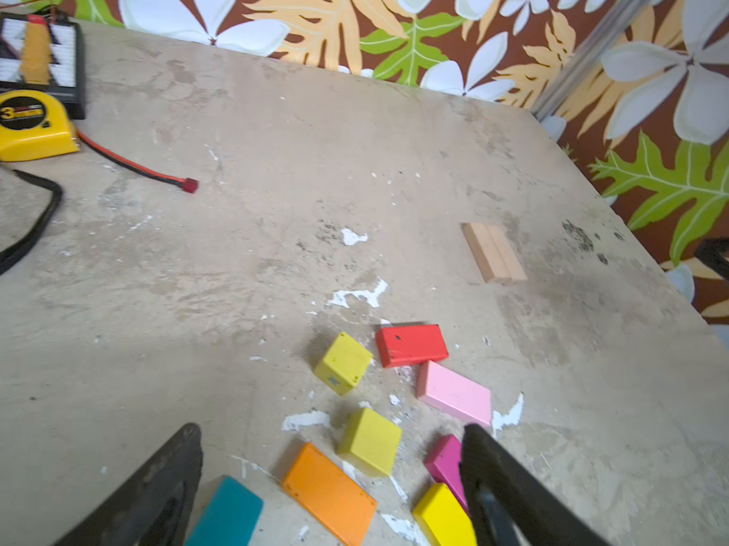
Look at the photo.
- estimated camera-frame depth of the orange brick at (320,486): 7.6 in.
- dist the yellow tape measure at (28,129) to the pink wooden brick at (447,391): 15.6 in.
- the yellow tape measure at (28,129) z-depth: 9.8 in.
